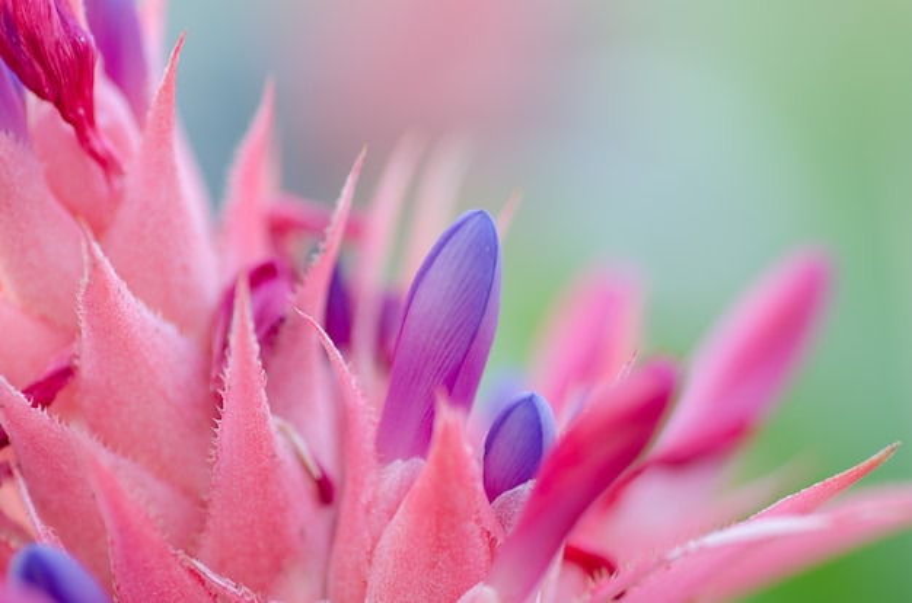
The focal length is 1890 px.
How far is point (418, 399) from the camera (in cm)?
12.6
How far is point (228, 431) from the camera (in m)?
0.121
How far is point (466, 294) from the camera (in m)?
0.123
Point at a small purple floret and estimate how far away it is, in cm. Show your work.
Pixel: (442, 334)
Opposite edges: (401, 456), (482, 211)
Span in pixels = sqrt((482 - 401)^2 + (456 - 211)^2) = 258 px
True span ≈ 1.7 cm
Distance = focal length * true span / span in pixels = 1890 * 1.7 / 258 = 12.5 cm
